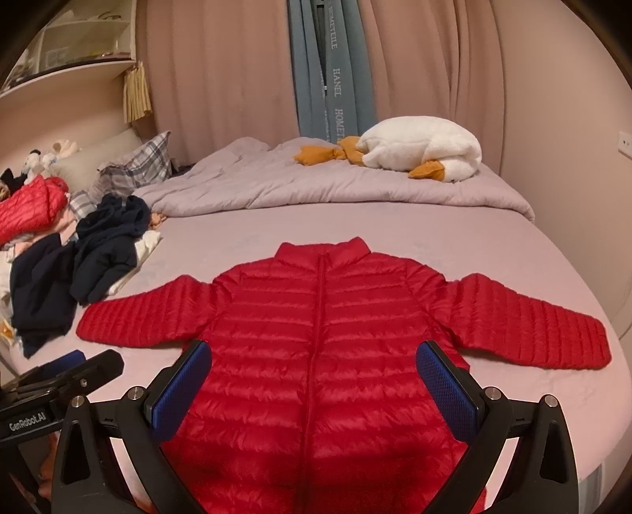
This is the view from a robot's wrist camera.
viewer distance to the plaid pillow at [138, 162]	0.920 m
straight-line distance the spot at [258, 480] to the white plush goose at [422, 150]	0.919 m
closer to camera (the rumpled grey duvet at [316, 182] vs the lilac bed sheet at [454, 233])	the lilac bed sheet
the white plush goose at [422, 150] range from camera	0.699 m
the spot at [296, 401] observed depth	0.256 m
